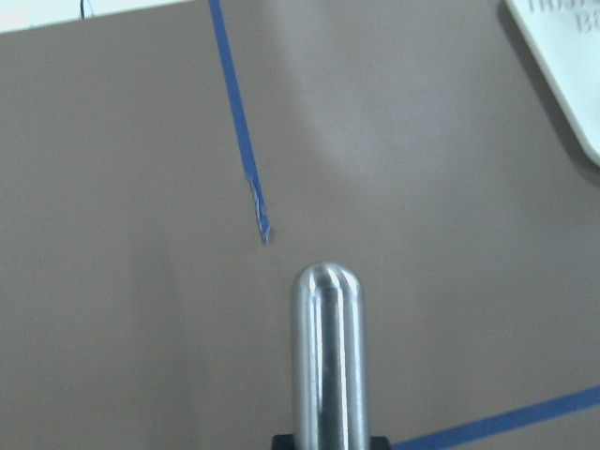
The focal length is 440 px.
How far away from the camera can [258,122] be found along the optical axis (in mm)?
356

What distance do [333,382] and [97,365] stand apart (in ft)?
0.713

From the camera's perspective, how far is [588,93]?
36.8 cm

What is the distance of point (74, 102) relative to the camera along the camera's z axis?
0.365m

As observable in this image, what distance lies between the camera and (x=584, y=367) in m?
0.278

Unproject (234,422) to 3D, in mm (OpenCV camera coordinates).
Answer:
(-40, 119, 266)

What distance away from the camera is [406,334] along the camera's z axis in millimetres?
286

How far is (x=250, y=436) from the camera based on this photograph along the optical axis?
263mm

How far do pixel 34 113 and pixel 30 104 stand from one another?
11mm

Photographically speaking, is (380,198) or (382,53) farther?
(382,53)

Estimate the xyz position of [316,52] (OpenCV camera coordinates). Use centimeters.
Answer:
(1.4, -15.6, 38.6)

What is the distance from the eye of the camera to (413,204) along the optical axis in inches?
12.81

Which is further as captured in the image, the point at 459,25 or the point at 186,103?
the point at 459,25

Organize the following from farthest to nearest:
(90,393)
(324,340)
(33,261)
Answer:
(33,261) → (90,393) → (324,340)

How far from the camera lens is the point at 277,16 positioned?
1.326ft

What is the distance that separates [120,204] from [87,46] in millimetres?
168

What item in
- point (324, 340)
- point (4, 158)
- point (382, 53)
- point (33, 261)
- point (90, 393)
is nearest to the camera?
point (324, 340)

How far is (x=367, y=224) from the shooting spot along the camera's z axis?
319 millimetres

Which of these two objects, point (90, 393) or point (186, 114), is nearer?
point (90, 393)

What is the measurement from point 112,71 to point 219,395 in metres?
0.285

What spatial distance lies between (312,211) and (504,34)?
0.826ft

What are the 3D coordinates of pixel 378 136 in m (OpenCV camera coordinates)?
(0.062, -0.073, 0.350)

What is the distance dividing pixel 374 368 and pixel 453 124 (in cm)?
20.6
